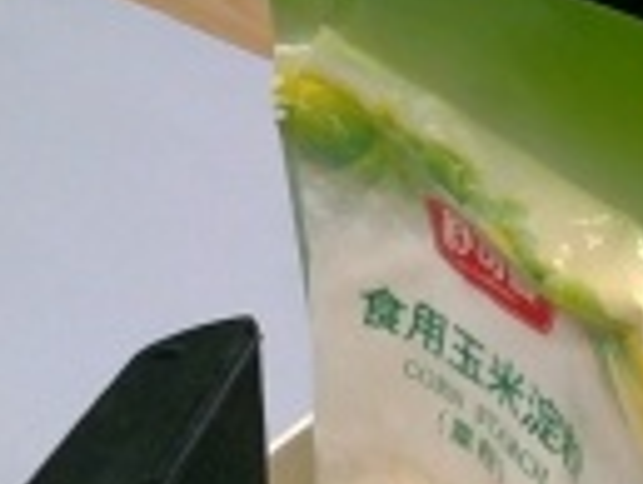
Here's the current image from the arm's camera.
What distance is the point at [166, 32] from the camera at? No need to be exact. Tell me briefly. -> Around 62 centimeters.
what depth is the starch pouch at [505, 441] at
No need to be exact. Tell me briefly. -> About 22 centimeters from the camera.
distance from camera to the point at [201, 152]? No need to be exact. Answer in a sentence. -> It's about 52 centimeters away.
is the point at [171, 167] more distant from the lens than the point at [107, 341]
Reply YES or NO. -> YES
